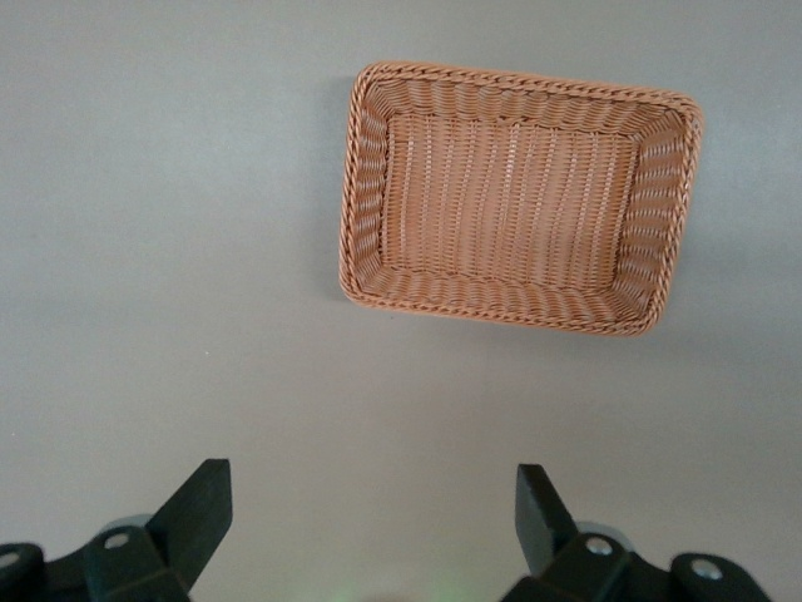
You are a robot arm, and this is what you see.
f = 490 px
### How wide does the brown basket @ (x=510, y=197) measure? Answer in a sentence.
The brown basket @ (x=510, y=197) is roughly 24.3 centimetres across.

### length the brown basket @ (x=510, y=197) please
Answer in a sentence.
The true length of the brown basket @ (x=510, y=197), not its pixel size, is 34.5 centimetres.

